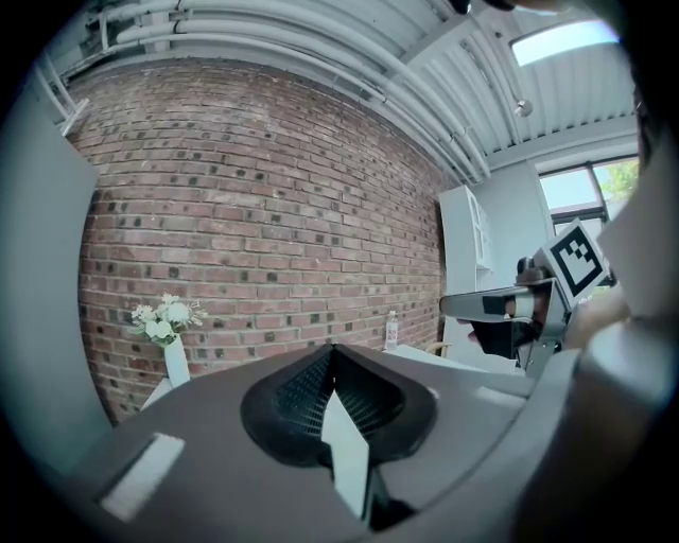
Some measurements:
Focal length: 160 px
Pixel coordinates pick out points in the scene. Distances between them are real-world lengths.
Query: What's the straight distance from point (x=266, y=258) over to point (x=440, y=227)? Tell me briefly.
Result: About 1467 millimeters.
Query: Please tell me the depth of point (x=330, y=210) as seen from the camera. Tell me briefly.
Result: The depth is 740 millimeters.
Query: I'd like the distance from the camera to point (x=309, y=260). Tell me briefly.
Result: Estimated at 674 millimeters.
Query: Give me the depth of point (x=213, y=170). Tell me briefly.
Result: 486 millimeters.
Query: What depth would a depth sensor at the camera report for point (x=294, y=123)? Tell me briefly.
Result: Somewhere near 660 millimeters.
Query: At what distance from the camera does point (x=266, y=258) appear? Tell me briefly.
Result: 588 millimeters or so.
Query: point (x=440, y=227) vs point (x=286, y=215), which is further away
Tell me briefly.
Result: I'd go with point (x=440, y=227).
